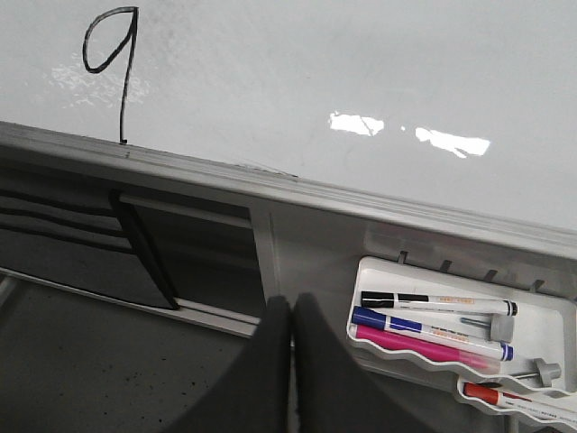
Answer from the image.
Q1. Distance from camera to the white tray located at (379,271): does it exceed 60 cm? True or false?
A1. false

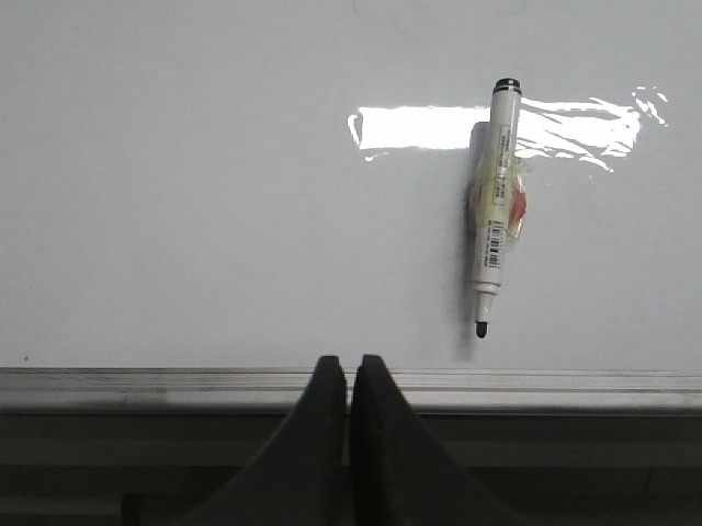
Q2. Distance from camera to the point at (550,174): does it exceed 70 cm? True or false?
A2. false

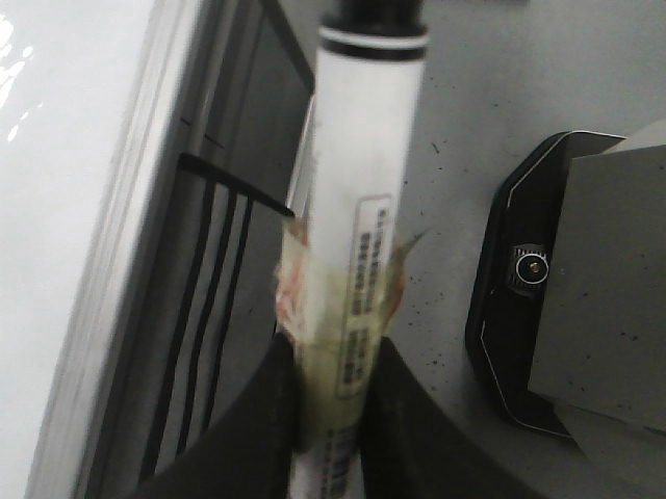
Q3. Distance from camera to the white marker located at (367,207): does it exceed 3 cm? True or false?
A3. true

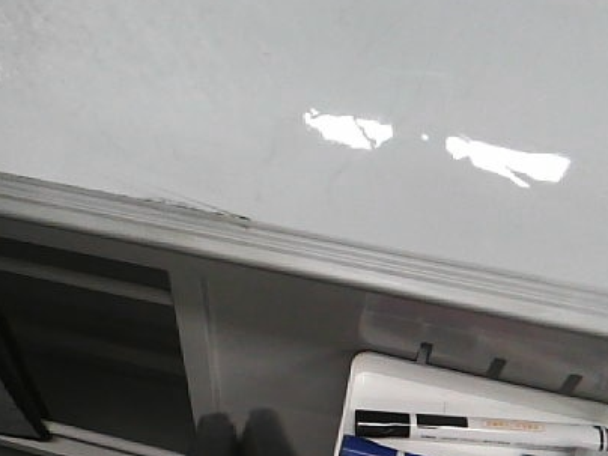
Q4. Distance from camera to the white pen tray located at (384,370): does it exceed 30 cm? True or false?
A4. true

